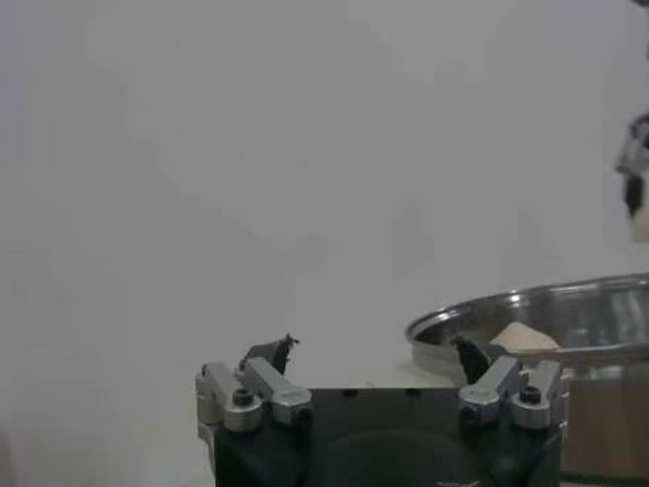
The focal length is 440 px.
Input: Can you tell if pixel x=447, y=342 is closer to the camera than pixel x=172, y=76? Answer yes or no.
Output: Yes
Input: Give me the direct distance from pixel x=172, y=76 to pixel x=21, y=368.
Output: 45.5 centimeters
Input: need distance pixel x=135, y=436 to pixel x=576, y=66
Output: 91.3 centimeters
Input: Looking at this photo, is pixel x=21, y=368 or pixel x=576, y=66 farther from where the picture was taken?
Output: Pixel x=576, y=66
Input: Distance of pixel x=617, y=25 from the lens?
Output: 74.1 centimeters
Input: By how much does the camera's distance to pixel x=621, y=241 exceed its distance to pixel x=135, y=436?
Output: 10.6 centimeters
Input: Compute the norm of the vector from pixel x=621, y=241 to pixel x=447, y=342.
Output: 53.0 centimeters
